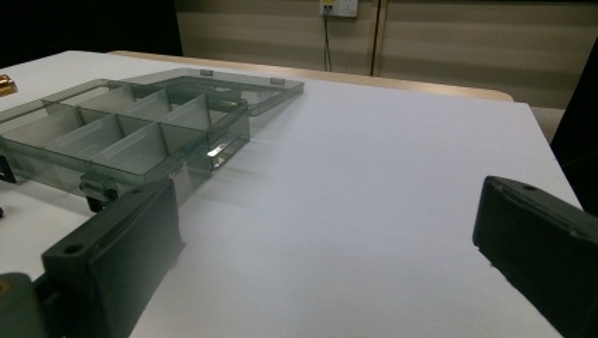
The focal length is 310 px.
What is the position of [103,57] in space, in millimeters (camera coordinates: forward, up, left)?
(572, 210, 367)

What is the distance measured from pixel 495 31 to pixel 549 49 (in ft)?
0.75

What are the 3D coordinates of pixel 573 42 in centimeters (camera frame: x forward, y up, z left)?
(124.2, 51.2, -111.8)

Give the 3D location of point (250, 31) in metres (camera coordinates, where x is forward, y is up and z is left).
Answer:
(1.570, 0.705, 0.247)

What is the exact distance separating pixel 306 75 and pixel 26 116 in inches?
14.95

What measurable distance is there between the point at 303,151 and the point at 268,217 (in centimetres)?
9.0

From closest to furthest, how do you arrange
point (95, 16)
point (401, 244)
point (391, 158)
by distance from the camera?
point (401, 244) < point (391, 158) < point (95, 16)

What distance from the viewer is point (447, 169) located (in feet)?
0.83

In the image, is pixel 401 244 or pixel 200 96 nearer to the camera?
pixel 401 244

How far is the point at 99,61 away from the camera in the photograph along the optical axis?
1.805 feet

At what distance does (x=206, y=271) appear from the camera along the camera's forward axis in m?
0.18

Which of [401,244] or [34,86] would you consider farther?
[34,86]

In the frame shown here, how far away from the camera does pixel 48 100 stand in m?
0.29

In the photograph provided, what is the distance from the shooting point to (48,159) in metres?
0.21

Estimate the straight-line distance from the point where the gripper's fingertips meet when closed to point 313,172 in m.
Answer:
0.14

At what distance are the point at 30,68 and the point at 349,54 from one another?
4.178ft

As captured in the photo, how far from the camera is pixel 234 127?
10.36 inches

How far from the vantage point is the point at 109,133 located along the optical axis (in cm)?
25.7

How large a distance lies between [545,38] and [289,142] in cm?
149.8

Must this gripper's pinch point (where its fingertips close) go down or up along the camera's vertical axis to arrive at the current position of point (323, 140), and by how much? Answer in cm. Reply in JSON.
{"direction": "up", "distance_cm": 3.4}

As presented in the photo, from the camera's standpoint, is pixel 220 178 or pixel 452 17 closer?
pixel 220 178

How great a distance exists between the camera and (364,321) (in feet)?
0.50

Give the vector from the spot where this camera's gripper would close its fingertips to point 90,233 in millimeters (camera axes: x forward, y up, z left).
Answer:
(-51, -7, 51)

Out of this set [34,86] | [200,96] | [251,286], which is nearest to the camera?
[251,286]

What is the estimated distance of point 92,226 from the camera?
0.208ft

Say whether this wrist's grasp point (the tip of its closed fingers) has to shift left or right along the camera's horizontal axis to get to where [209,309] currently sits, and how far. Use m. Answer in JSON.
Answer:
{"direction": "left", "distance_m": 0.055}

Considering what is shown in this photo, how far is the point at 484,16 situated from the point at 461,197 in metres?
1.41
